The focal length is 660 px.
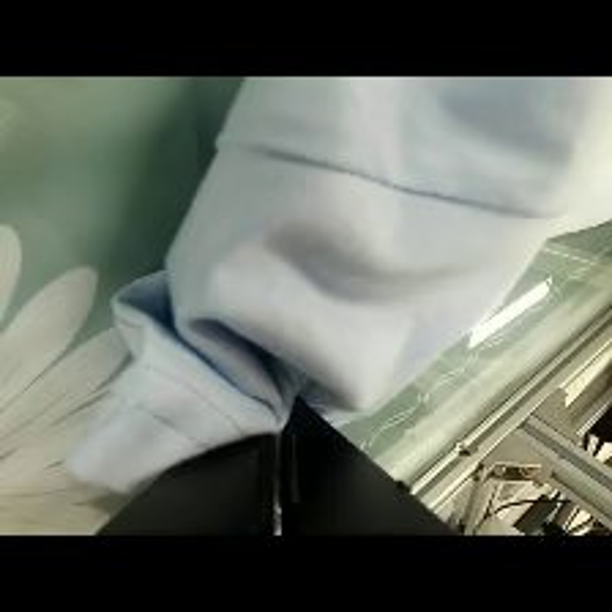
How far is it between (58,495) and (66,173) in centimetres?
8.3

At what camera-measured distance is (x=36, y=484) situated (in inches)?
6.06

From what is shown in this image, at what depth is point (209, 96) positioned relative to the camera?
130 millimetres

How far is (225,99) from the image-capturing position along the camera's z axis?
13.3cm

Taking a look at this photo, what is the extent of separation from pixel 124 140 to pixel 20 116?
0.020 meters

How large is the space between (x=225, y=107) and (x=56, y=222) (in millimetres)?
41

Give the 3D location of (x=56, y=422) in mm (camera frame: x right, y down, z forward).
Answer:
(-51, 24, 147)

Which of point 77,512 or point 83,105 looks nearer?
point 83,105

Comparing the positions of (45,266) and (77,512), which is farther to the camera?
(77,512)

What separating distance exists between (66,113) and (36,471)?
83 millimetres

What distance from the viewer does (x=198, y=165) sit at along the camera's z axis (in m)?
0.136

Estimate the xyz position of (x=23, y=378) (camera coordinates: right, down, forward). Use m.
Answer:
(-0.054, 0.013, 0.135)

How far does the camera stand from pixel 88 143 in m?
0.118

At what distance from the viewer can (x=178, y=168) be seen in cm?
13.4

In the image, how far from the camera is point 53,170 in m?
0.116

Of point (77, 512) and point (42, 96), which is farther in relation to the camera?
point (77, 512)

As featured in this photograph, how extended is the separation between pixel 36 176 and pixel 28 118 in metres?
0.010

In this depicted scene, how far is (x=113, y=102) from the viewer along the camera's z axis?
11.7 centimetres

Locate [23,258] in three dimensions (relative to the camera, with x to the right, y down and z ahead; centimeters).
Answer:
(-4.8, -1.1, 12.1)

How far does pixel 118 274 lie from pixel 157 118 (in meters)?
0.033

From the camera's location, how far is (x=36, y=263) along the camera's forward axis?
0.124 metres
